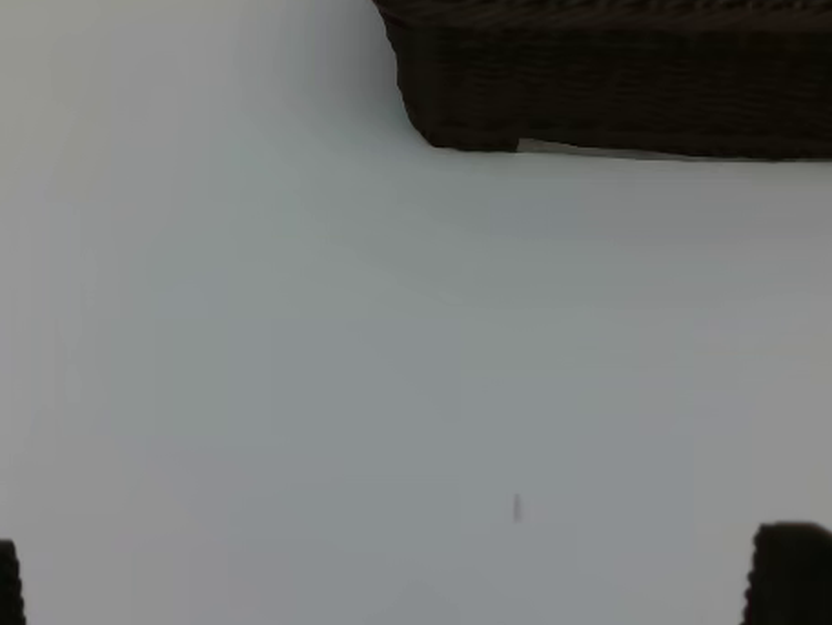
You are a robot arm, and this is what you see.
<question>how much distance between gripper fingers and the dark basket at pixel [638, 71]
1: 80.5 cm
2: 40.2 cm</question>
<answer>2</answer>
